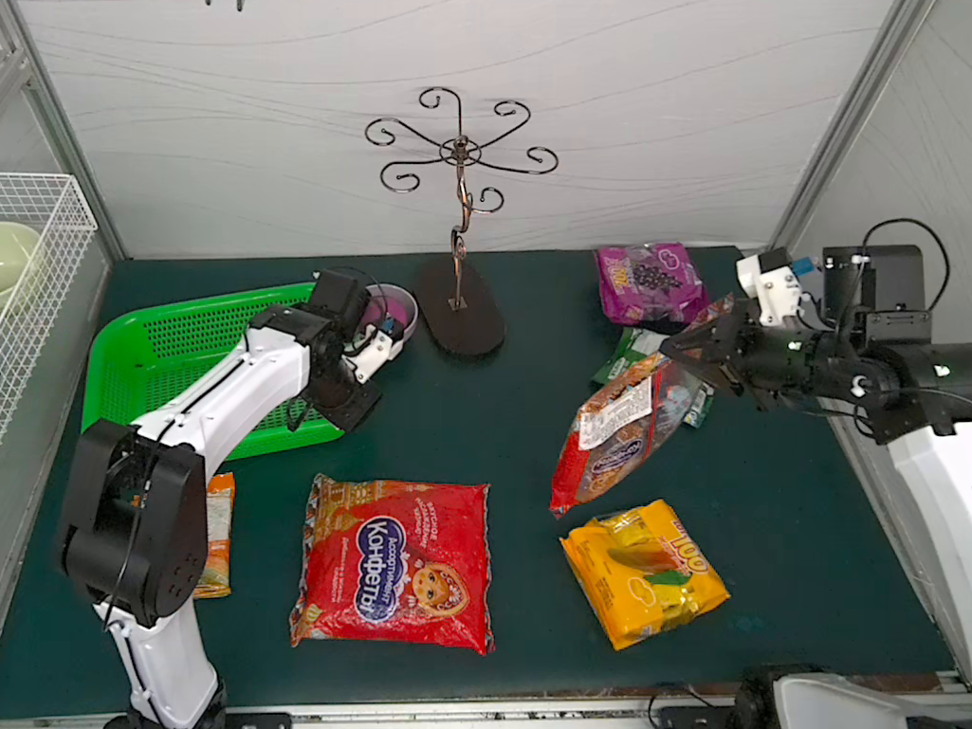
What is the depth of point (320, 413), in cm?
84.0
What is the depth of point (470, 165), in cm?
91.4
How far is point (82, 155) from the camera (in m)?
1.09
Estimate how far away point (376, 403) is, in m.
0.83
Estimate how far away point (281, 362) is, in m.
0.62
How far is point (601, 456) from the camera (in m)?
0.75
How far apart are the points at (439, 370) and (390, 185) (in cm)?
36.5
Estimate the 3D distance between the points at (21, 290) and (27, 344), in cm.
5.9
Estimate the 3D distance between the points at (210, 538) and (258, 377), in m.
0.14
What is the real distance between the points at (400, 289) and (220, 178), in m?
0.35
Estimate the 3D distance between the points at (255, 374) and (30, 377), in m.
0.27
